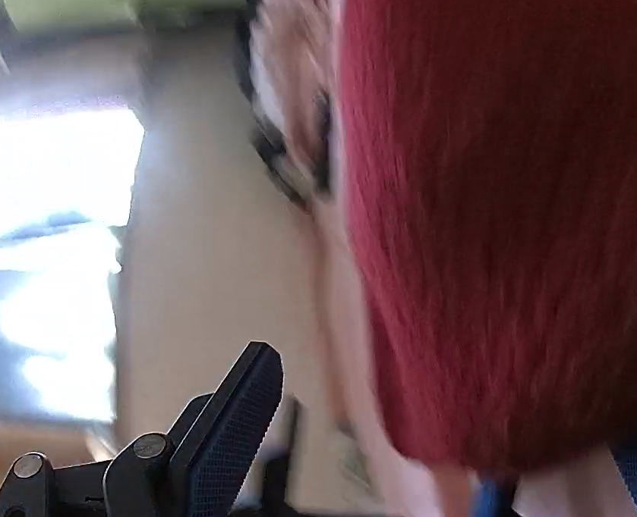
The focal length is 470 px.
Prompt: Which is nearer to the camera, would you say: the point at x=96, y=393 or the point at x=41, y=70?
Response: The point at x=96, y=393

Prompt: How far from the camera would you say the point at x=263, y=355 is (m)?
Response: Approx. 0.115 m

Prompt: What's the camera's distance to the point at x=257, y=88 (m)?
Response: Approx. 1.096 m

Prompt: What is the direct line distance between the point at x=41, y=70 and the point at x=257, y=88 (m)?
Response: Approx. 0.996 m

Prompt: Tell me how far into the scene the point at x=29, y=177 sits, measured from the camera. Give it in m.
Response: Approx. 1.431 m

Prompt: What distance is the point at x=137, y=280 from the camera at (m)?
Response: Approx. 1.182 m

